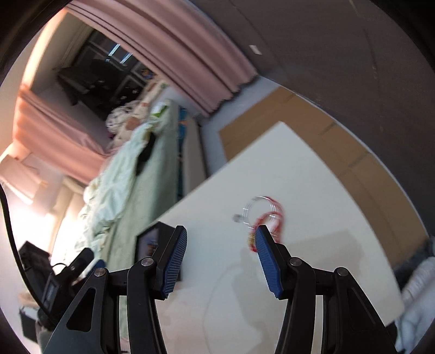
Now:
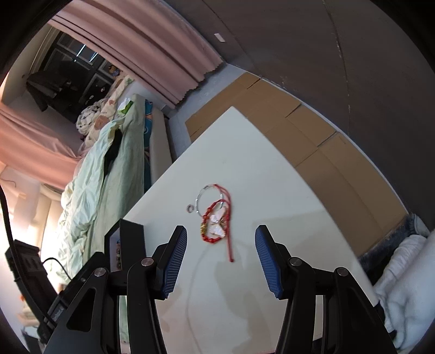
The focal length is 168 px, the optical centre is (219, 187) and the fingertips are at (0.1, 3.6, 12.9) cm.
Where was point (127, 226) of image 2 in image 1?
[164, 229]
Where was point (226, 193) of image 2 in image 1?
[278, 206]
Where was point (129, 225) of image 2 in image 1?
[167, 228]
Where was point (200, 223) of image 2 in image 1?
[248, 233]
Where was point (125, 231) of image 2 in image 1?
[162, 235]
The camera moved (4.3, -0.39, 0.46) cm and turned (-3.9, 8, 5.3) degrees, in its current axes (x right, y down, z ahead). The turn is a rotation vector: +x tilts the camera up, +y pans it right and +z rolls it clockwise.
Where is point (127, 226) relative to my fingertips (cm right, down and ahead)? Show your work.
In image 1: (164, 229)
Lens distortion: too large to triangulate
Depth by eye ≈ 30.1 cm
Right of the camera ≈ -19.0 cm
Down from the camera ≈ 8.0 cm
From the fingertips = (right, down, depth) - fingertips = (-19.0, 8.0, 30.1) - (0.1, 3.6, 12.9) = (-19.1, 4.4, 17.2) cm
If I closed now, would that point be between the fingertips? no
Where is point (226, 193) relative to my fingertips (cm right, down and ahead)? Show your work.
In image 1: (278, 206)
Lens distortion: too large to triangulate
Depth by eye ≈ 23.2 cm
Right of the camera = (x - centre x) * depth / focal length = (226 - 219) * 23.2 / 168 = 1.0 cm
Down from the camera = (y - centre y) * depth / focal length = (193 - 187) * 23.2 / 168 = 0.8 cm
From the fingertips = (right, down, depth) - fingertips = (1.0, 0.8, 23.2) - (0.1, 3.6, 12.9) = (0.9, -2.8, 10.3) cm
If I closed now, would that point be between the fingertips? no
